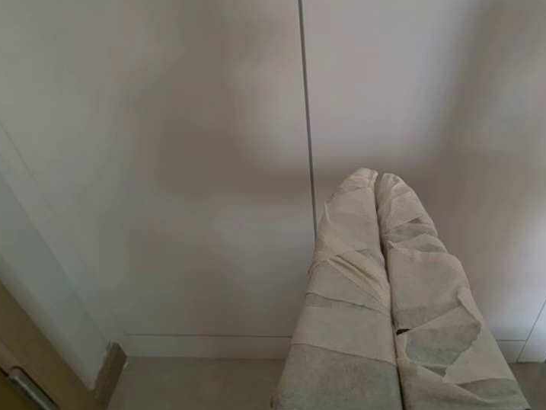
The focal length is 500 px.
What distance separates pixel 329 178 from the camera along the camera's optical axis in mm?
736

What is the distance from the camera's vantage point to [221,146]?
715 millimetres

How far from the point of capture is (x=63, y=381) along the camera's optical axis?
864 millimetres

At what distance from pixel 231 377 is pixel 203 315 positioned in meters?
0.181

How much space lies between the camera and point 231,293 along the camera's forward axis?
3.132 ft

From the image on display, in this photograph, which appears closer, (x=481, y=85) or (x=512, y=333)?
(x=481, y=85)

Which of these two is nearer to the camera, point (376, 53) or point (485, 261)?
point (376, 53)

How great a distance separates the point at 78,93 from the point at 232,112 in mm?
195

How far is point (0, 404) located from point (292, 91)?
1.921 ft

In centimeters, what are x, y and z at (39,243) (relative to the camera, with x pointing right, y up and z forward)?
(-37.1, -6.3, 84.1)

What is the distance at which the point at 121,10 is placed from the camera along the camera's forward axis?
0.589 m

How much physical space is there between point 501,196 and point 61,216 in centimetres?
69.4

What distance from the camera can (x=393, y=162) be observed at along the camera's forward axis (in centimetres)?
70.4

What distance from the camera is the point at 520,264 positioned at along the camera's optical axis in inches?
33.17

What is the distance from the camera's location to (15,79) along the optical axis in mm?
659

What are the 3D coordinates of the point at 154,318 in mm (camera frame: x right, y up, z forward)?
(-236, -230, 1027)

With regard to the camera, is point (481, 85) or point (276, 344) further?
point (276, 344)

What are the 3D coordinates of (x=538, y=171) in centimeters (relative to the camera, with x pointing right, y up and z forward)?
(39.5, 5.0, 69.8)

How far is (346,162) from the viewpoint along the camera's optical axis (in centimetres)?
71.5

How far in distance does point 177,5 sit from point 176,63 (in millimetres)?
73

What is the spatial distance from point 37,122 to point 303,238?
421 mm
